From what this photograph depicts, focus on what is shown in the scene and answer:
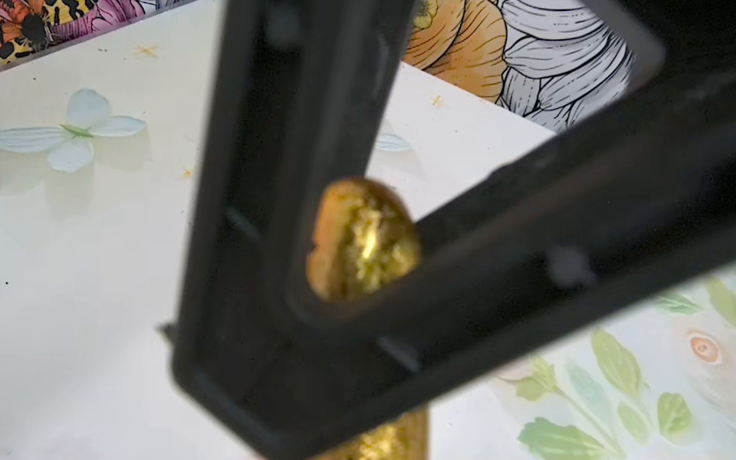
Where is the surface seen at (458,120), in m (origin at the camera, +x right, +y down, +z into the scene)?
(0.095, -0.107, 0.573)

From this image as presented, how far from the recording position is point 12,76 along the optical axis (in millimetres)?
495

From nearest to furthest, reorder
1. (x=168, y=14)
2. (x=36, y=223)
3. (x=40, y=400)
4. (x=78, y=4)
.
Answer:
1. (x=40, y=400)
2. (x=36, y=223)
3. (x=78, y=4)
4. (x=168, y=14)

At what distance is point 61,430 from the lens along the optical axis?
27.1 cm

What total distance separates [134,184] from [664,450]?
416 millimetres

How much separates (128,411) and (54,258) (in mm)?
129

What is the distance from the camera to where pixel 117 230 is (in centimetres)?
38.2

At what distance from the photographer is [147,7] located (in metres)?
0.66

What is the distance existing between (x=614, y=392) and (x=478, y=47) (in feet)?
1.45

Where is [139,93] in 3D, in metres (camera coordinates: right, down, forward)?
(-0.216, -0.118, 0.508)

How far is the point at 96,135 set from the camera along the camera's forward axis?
1.489ft

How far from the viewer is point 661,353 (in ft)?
1.26

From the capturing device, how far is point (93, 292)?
339mm

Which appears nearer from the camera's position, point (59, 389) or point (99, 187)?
point (59, 389)

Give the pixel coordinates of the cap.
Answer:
(362, 240)

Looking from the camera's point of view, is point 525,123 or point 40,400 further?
point 525,123

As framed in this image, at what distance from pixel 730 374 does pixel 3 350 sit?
1.584 ft

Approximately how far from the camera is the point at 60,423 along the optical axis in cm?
27.4
